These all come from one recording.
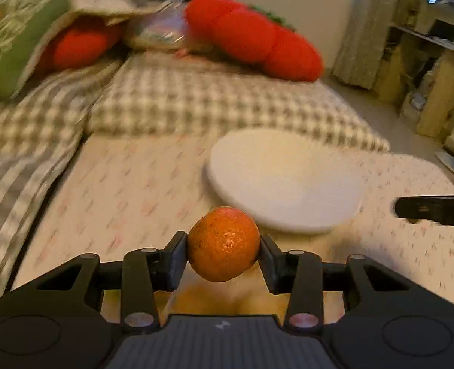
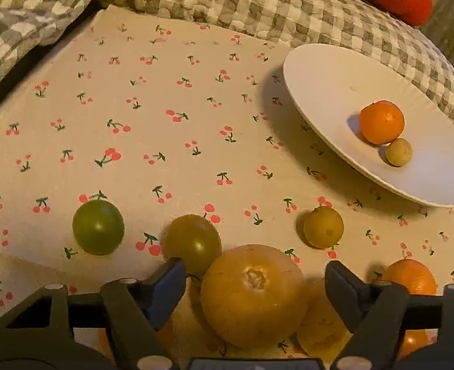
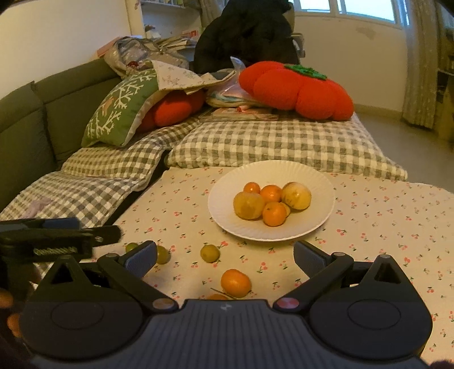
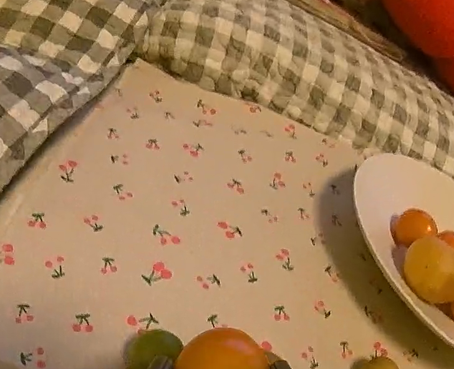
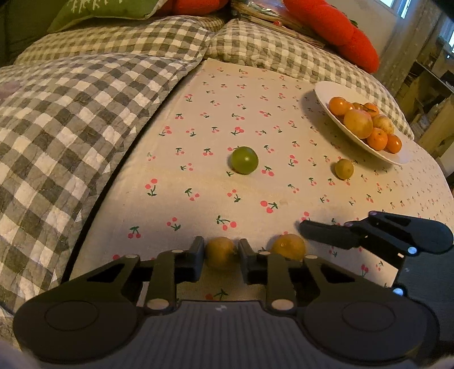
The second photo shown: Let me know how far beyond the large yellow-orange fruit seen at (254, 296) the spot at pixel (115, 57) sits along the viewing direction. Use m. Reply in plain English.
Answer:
Behind the large yellow-orange fruit seen at (254, 296), at a greater camera distance, sits the spot at pixel (115, 57), by 0.14 m.
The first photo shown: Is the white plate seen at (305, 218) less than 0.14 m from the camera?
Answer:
no
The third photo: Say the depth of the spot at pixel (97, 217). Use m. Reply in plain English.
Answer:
The camera is separated from the spot at pixel (97, 217) by 0.38 m.
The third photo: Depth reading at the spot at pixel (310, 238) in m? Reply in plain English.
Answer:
From where the picture was taken, the spot at pixel (310, 238) is about 0.30 m away.
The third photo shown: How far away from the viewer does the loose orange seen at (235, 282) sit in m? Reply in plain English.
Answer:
Judging by eye, the loose orange seen at (235, 282) is 0.24 m from the camera.
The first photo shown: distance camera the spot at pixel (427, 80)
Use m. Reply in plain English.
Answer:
Along the camera's viewing axis, the spot at pixel (427, 80) is 1.50 m out.
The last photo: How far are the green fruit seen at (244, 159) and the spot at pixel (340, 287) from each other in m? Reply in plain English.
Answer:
The distance separating the green fruit seen at (244, 159) and the spot at pixel (340, 287) is roughly 0.16 m.
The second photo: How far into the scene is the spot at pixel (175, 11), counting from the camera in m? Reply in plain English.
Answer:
From where the picture was taken, the spot at pixel (175, 11) is about 0.34 m away.
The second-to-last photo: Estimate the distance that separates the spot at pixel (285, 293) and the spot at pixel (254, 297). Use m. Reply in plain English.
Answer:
The distance separating the spot at pixel (285, 293) and the spot at pixel (254, 297) is roughly 0.02 m.
